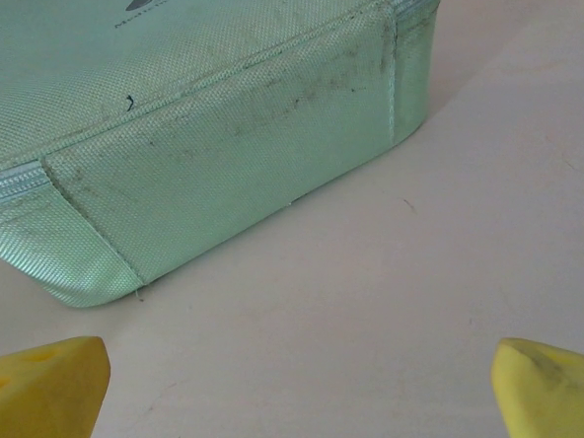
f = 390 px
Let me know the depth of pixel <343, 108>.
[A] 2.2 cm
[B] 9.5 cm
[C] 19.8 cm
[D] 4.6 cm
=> [C] 19.8 cm
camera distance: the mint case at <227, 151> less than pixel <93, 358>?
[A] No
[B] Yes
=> [A] No
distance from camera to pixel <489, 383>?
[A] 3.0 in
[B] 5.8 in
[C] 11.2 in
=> [B] 5.8 in
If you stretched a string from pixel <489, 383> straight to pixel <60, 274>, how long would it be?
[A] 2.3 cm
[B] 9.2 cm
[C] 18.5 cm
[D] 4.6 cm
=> [C] 18.5 cm
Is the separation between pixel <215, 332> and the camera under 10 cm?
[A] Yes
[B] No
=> [B] No
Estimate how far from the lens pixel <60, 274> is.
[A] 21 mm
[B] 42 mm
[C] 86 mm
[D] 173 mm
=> [D] 173 mm
